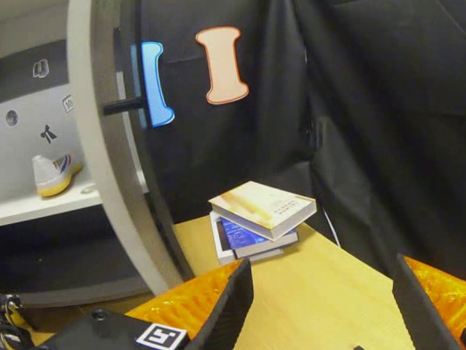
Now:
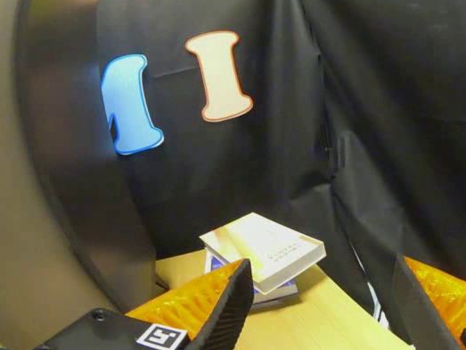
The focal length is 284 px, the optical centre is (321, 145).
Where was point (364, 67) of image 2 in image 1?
[346, 66]
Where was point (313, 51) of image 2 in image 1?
[300, 49]
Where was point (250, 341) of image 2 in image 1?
[263, 284]
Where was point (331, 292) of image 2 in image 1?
[324, 244]
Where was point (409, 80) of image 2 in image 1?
[382, 79]
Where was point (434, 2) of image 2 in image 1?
[408, 22]
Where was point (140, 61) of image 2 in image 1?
[157, 48]
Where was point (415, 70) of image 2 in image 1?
[387, 71]
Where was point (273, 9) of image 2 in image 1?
[269, 10]
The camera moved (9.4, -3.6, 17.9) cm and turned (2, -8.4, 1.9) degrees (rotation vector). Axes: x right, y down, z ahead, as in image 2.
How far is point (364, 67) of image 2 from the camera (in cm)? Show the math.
Same point in image 1: (346, 66)
Lens distortion: too large to triangulate
Estimated depth ≈ 75.3 cm
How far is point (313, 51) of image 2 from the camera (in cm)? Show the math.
Same point in image 1: (300, 49)
Lens distortion: too large to triangulate
Estimated depth ≈ 91.8 cm
